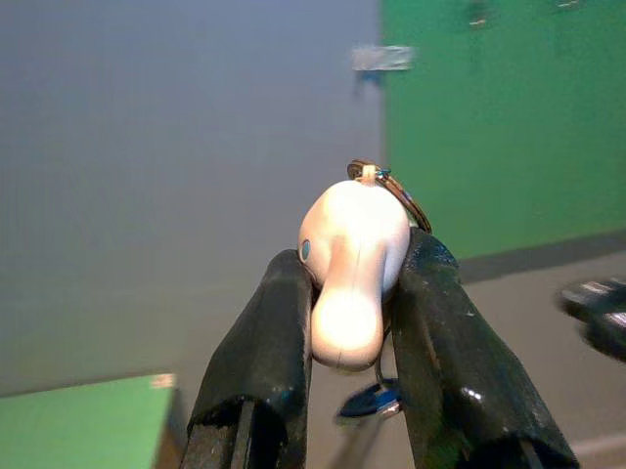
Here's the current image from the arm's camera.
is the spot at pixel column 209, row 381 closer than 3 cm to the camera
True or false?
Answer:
False
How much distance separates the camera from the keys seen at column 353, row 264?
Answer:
7.7 cm
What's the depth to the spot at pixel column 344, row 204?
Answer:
8.3 cm
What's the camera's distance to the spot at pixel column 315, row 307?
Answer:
7.8 cm
